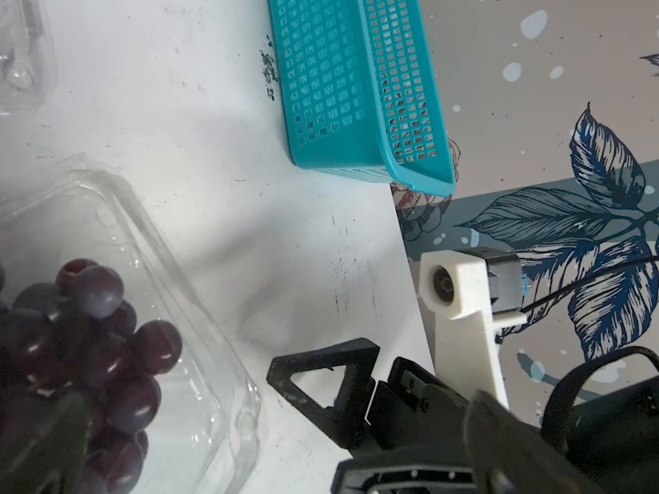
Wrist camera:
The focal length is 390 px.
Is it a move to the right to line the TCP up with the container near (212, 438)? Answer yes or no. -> No
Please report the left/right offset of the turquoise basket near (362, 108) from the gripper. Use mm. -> Right: 72 mm
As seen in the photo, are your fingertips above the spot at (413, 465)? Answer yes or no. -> Yes
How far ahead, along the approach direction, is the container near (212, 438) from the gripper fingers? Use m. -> 0.087 m
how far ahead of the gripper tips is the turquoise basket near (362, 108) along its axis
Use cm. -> 24.6 cm
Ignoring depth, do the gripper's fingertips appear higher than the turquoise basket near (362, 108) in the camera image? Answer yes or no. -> No
